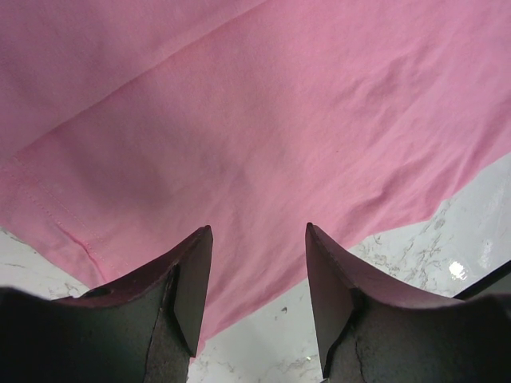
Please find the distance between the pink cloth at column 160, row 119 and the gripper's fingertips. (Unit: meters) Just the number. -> 0.069
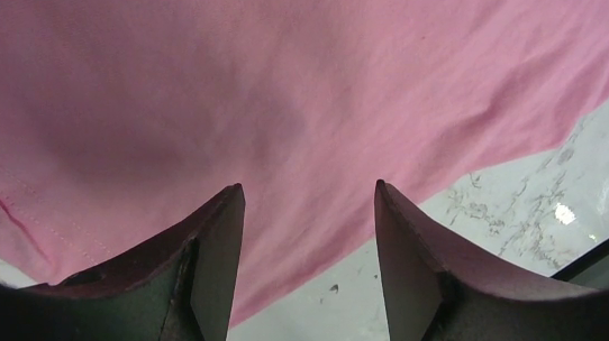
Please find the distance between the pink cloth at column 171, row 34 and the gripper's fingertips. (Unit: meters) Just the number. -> 0.066
